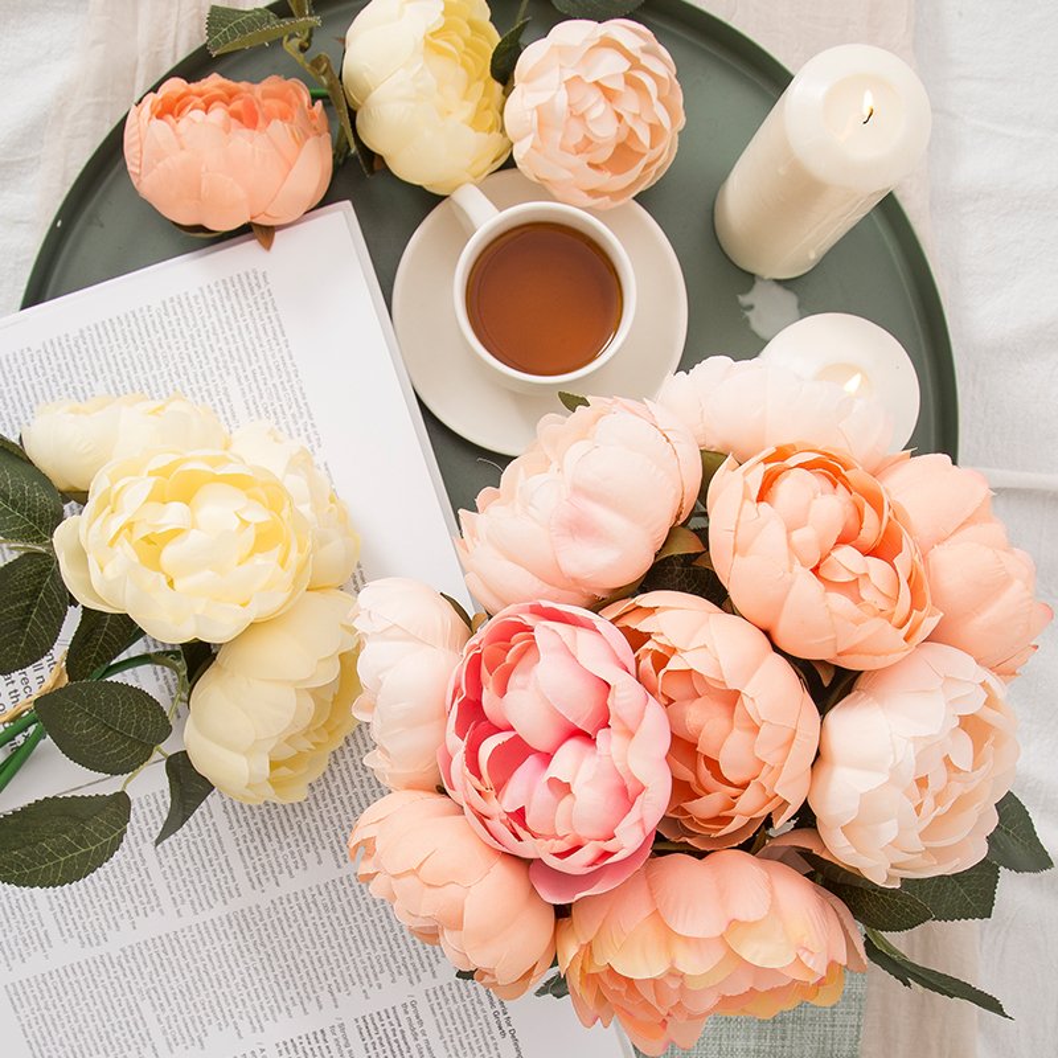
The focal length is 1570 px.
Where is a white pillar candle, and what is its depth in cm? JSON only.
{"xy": [823, 160], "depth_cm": 70.0}
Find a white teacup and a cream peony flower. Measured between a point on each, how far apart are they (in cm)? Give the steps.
White teacup: pixel (516, 218), depth ≈ 73.9 cm
Cream peony flower: pixel (187, 545), depth ≈ 63.1 cm
Gap in the image plane ≈ 20.1 cm
Depth gap = 73.9 - 63.1 = 10.8 cm
Straight-line distance = √(gap in the image plane² + depth gap²) = √(20.1² + 10.8²) = 22.8 cm
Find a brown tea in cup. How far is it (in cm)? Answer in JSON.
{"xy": [544, 298], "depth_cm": 77.8}
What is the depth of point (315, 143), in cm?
73.0
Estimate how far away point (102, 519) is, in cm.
62.8
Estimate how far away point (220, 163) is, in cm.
70.9
